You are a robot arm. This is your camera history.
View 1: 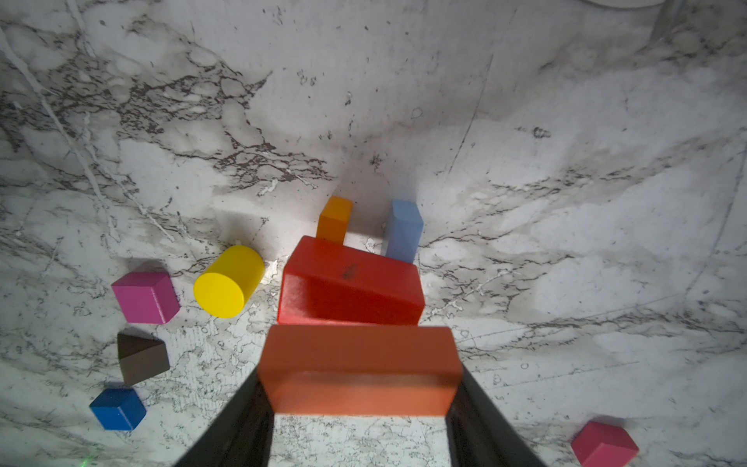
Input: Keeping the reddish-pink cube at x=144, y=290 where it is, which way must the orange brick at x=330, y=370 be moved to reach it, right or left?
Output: Left
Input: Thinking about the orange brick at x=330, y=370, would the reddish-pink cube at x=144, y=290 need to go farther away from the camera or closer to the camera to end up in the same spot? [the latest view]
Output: Closer
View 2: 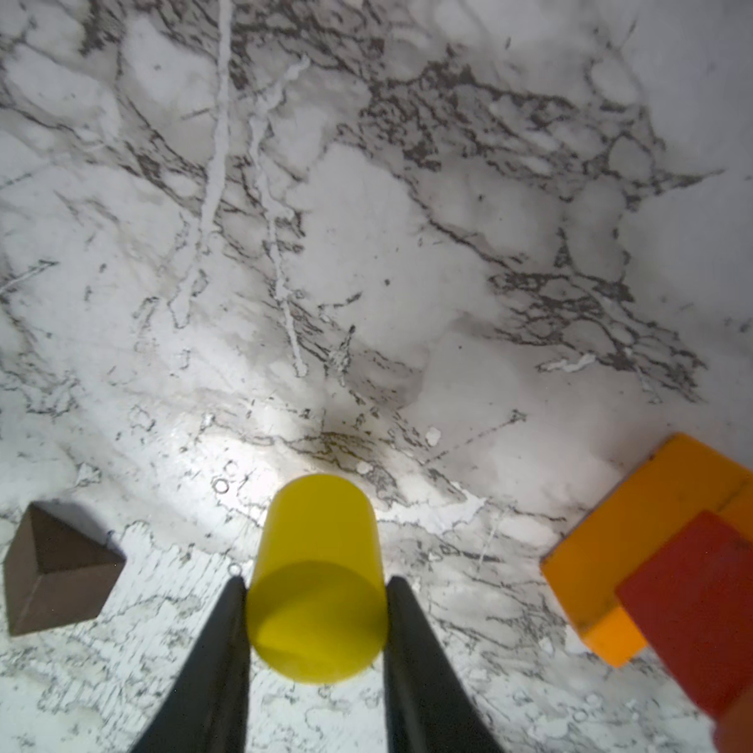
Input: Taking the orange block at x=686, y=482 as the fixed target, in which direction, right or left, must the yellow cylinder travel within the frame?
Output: Right
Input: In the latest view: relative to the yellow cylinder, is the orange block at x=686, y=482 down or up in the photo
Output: Up
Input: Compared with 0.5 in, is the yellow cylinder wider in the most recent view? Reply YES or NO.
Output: YES
